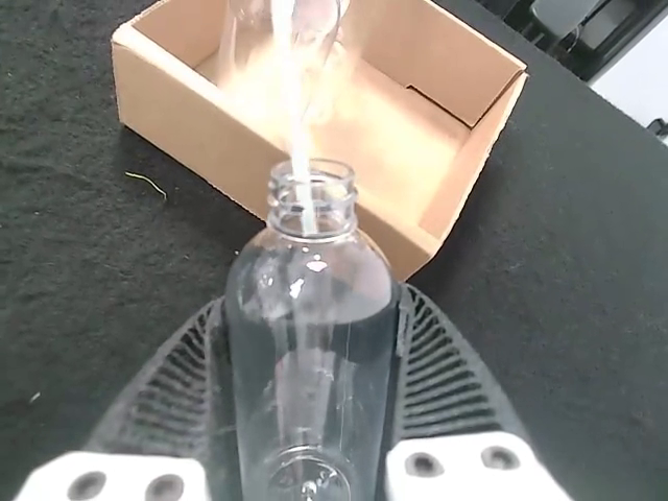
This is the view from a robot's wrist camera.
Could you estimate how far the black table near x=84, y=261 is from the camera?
7.4 inches.
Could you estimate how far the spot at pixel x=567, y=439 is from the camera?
8.6 inches.
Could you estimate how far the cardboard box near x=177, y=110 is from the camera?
7.8 inches.
